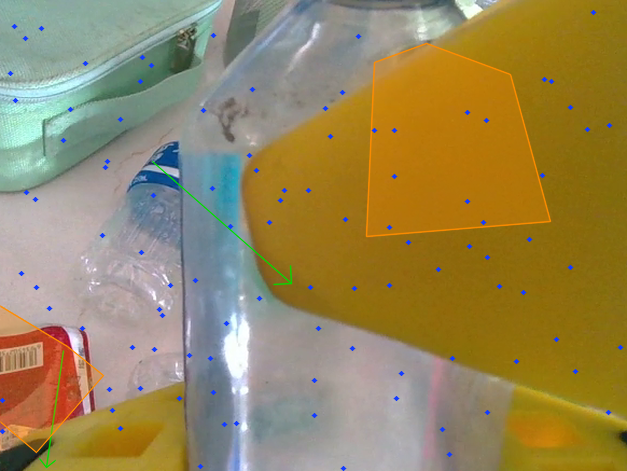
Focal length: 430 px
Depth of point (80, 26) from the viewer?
Roughly 27.4 centimetres.
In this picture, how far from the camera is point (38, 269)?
It's roughly 26.7 centimetres from the lens.
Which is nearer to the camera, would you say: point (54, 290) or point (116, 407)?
That would be point (116, 407).
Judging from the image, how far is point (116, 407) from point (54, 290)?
It comes to 22.8 centimetres.
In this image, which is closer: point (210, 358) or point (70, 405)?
Point (210, 358), I think.
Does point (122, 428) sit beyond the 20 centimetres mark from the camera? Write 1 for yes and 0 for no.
0
